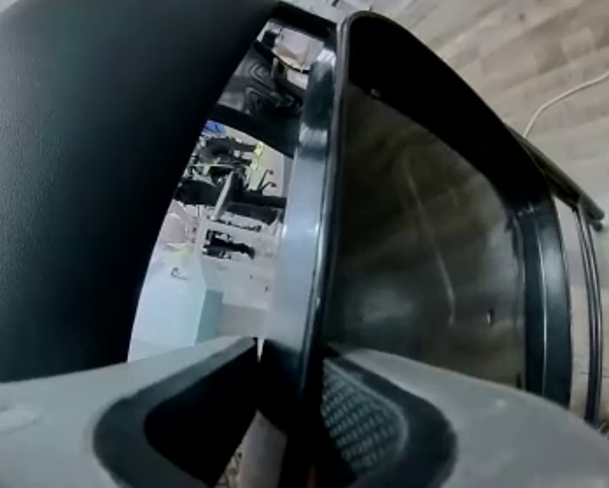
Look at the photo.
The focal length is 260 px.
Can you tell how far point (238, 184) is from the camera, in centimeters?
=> It's roughly 83.5 centimeters from the lens.
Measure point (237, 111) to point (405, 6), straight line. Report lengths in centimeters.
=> The distance is about 143.9 centimeters.
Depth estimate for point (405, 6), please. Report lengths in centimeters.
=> I'd estimate 116.6 centimeters.
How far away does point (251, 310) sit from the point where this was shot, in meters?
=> The camera is 0.392 meters from point (251, 310).
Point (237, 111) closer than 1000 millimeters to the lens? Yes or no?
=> yes
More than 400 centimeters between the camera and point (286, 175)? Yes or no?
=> no
